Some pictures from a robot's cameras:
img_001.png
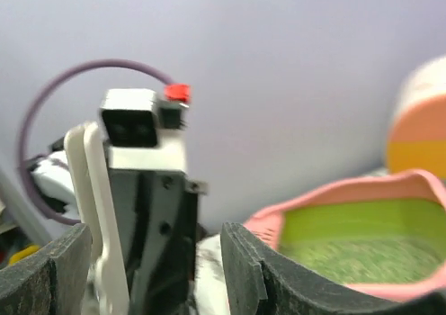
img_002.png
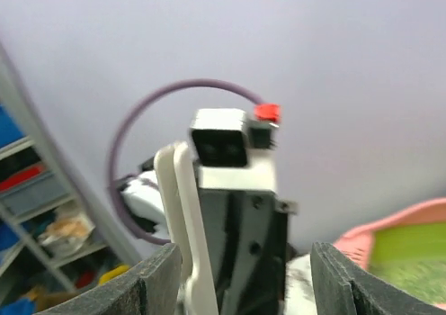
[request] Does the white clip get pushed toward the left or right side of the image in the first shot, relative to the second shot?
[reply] left
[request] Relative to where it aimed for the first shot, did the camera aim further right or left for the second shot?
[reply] left
